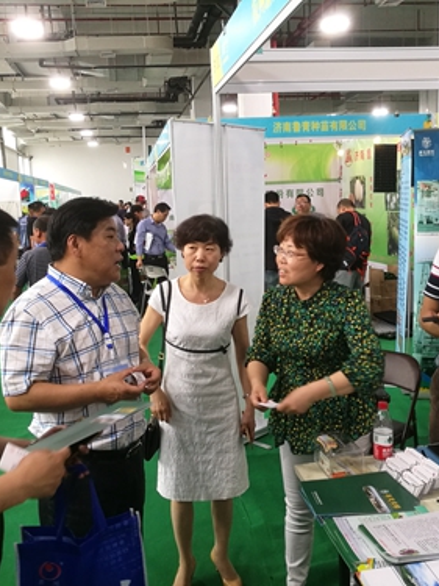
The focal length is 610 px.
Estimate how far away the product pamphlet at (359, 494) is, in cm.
185.0
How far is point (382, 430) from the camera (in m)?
1.998
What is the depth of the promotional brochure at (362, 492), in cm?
185.0
